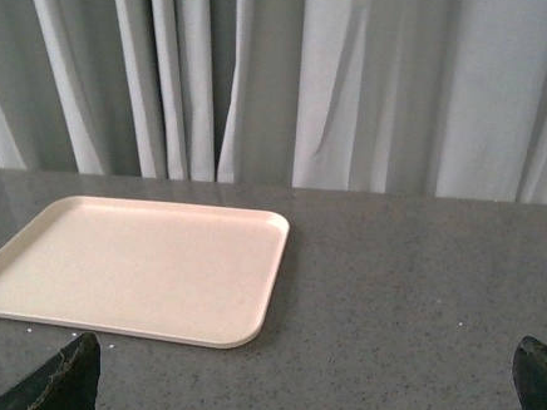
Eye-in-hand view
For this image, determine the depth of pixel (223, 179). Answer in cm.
roughly 71.0 cm

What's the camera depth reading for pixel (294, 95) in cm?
roughly 64.8 cm

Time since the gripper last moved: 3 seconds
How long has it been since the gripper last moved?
It has been 3 seconds since the gripper last moved.

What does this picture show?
It shows an empty pale tray on a speckled grey surface in front of grey curtains, with dark gripper tips at the lower edges.

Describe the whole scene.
A shallow, pale peach tray with rounded corners sits empty on the left side of a speckled dark grey surface. Light grey curtains hang in folds behind it. Two dark gripper tips show at the lower left and lower right edges.

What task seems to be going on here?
Unclear; possibly approaching an empty tray

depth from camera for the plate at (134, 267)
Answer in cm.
roughly 52.9 cm

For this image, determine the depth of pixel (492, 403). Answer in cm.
roughly 37.3 cm

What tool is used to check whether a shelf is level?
A spirit level

